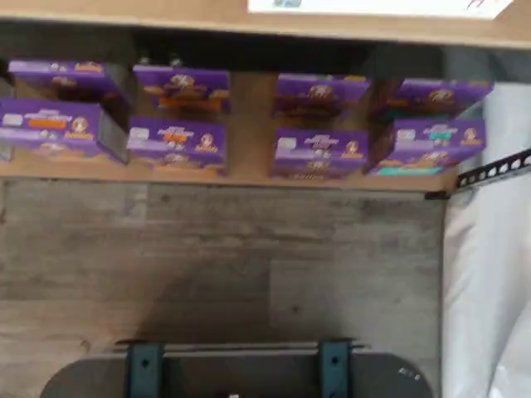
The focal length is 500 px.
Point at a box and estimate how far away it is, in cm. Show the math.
Location: (307, 153)
Edge pixels: (274, 153), (366, 156)
Apparent size = √((366 - 274)² + (156 - 153)²) = 92 px
Real size ≈ 13.7 cm
Distance from the camera = focal length × real size / apparent size = 500 × 13.7 / 92 = 74.5 cm
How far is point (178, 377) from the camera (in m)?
0.645
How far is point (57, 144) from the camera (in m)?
0.742
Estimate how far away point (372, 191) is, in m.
1.019
